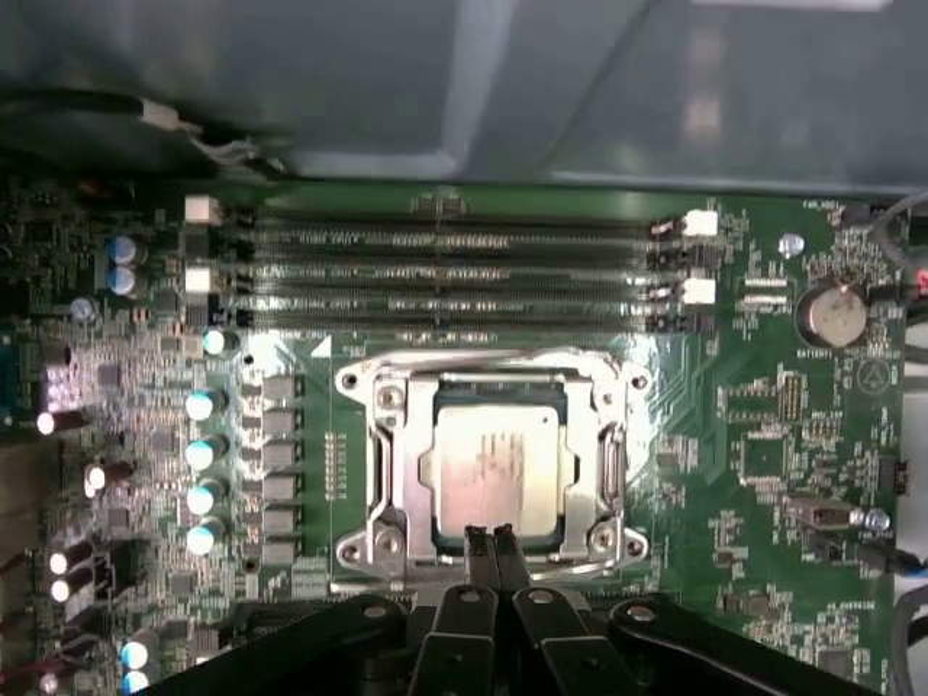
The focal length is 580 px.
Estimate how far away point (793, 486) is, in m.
0.200
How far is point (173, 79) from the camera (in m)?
0.126
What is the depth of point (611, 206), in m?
0.189
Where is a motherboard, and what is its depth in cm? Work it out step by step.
Position in the image: (295, 383)
Opposite edges: (31, 435), (898, 435)
Size in pixels = 898 - 31 = 867 px
True size ~ 29.0 cm
Depth = focal length * true size / size in pixels = 580 * 29.0 / 867 = 19.4 cm
